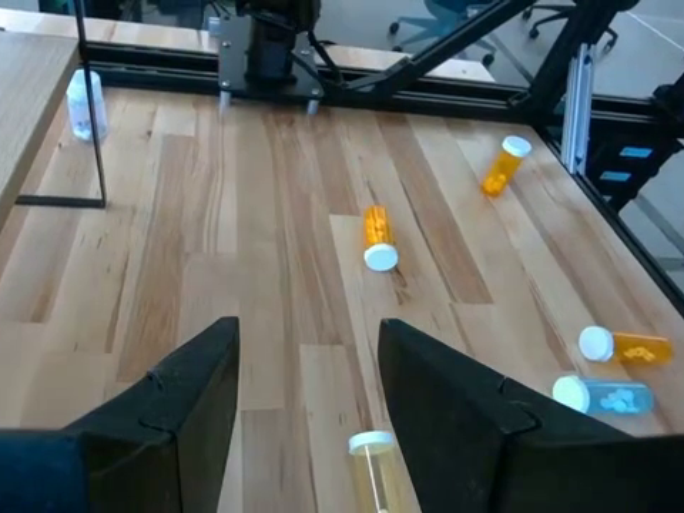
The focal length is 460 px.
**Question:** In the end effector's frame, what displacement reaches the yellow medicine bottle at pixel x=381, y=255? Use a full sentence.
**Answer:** Move the gripper 7.8 cm to the right, 7.4 cm down and 27.1 cm forward.

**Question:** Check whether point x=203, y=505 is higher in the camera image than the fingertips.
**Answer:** No.

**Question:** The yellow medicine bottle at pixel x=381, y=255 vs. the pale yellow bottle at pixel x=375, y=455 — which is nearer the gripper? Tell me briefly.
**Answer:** Closest is the pale yellow bottle.

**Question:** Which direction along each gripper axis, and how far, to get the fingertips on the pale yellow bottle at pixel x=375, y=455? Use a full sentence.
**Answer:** Move 5.3 cm to the right, 16.0 cm down and 13.5 cm forward.

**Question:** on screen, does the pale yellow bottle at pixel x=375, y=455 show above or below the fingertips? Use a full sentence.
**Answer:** The pale yellow bottle at pixel x=375, y=455 appears below the fingertips in the camera image.

